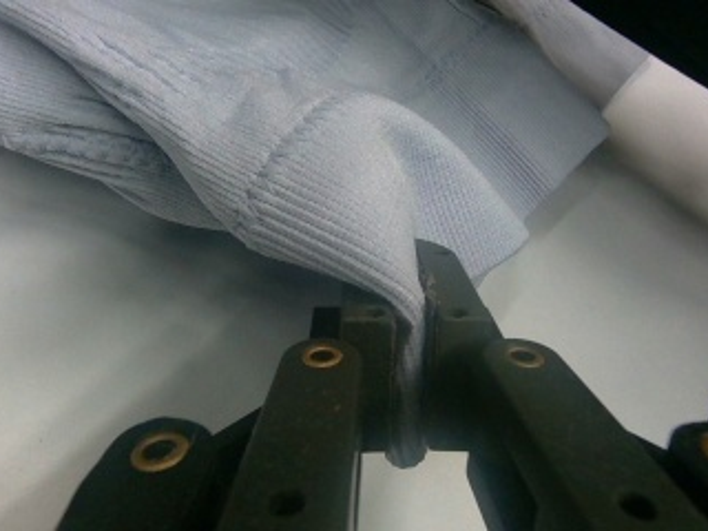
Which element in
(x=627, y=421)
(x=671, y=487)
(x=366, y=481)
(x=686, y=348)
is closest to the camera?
(x=671, y=487)

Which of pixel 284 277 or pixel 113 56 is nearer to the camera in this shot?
pixel 113 56

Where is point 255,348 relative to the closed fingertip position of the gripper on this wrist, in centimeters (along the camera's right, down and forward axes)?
(-3.6, 1.6, 2.0)

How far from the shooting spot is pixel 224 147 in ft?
0.31

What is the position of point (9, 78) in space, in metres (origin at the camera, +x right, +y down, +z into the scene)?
(-0.071, -0.039, 0.098)

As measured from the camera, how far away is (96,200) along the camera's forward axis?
0.14 metres

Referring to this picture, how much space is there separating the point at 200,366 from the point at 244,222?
0.05 m

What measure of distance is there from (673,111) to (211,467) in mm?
291

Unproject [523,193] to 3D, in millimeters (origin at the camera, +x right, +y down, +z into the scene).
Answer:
(63, -27, 180)

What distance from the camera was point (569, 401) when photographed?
0.207 feet

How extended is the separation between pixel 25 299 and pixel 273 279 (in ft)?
0.21

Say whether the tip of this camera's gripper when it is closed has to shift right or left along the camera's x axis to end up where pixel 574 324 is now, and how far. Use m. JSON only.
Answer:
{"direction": "right", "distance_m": 0.069}

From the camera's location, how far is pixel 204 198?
9.5cm

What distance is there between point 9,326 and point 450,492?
0.12m

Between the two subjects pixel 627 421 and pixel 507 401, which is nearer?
pixel 507 401

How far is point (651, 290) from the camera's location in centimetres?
19.0

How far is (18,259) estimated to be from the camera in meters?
0.12

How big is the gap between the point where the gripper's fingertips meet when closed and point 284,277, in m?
0.04

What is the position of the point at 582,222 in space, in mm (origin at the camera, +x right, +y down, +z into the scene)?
(93, -18, 195)

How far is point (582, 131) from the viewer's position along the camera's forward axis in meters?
0.19

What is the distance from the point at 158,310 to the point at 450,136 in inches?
4.80

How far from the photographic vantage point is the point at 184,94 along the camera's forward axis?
98 millimetres

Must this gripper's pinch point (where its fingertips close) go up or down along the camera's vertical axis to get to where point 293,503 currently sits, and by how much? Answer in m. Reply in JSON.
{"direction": "down", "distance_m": 0.017}

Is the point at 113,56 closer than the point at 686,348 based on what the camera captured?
Yes

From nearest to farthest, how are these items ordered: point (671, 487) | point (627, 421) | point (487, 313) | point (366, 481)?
point (671, 487) < point (487, 313) < point (366, 481) < point (627, 421)

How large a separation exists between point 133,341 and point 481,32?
7.05 inches

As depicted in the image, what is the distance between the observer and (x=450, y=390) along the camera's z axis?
0.08 meters
